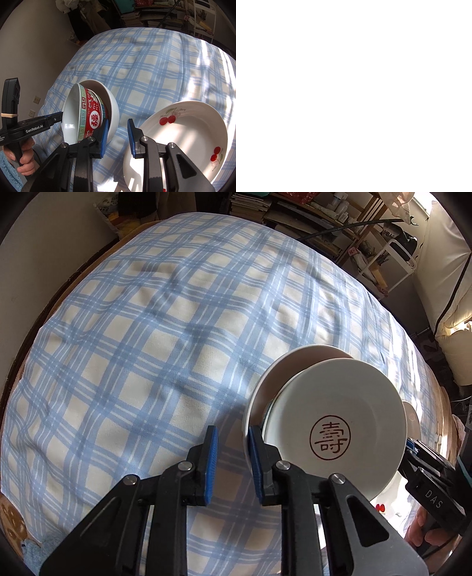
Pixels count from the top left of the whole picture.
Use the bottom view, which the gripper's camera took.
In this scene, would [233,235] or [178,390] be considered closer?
[178,390]

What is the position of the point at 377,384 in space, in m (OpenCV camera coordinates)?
(0.115, 0.000, 0.112)

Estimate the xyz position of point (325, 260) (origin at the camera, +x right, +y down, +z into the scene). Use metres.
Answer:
(0.200, -0.270, 0.292)

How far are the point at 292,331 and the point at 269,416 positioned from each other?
0.129 metres

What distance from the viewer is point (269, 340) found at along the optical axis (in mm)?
192

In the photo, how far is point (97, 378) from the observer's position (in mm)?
145

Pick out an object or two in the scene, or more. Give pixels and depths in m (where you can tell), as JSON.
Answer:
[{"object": "white bowl", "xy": [265, 375], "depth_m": 0.120}, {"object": "white wire rack", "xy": [395, 262]}, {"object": "plaid-covered table", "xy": [132, 357], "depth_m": 0.157}]

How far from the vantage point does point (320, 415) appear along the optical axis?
0.421 ft

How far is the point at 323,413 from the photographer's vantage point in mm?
128

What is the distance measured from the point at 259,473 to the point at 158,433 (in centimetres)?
10.2

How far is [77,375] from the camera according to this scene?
14.1cm

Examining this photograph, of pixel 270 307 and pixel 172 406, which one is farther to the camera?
pixel 270 307

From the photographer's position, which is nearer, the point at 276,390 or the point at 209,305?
the point at 276,390

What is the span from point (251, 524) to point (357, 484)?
0.351ft

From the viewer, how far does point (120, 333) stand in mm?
161

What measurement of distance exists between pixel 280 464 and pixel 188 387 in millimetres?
108

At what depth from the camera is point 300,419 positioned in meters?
0.125

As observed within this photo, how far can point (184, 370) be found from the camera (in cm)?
16.2
